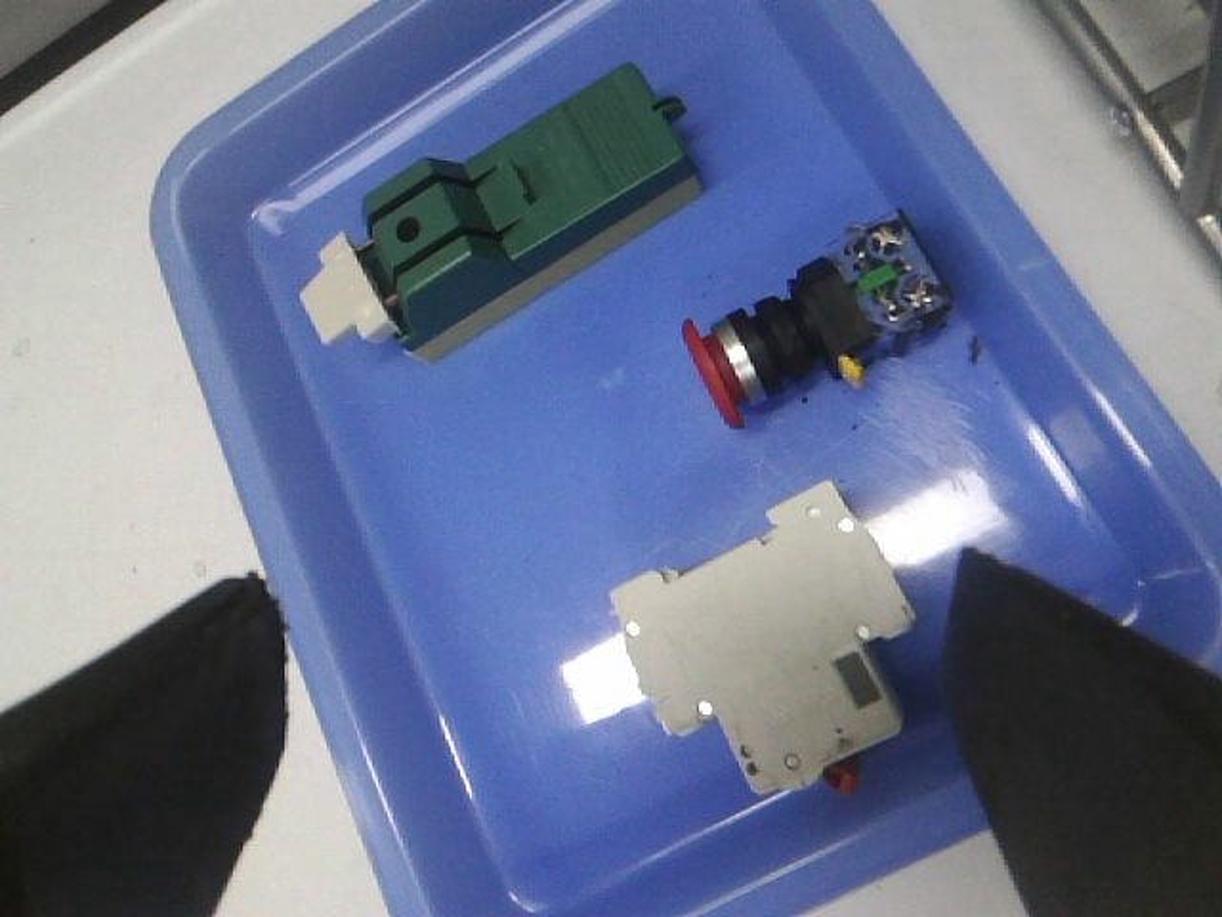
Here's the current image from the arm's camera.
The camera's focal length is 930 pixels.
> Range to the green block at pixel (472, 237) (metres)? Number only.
0.306
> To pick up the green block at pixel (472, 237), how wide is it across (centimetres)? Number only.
5.1
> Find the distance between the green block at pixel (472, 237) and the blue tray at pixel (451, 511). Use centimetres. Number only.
9.8
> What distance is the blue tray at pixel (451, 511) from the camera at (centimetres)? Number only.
33.7
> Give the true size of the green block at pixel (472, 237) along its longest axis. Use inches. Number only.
4.7
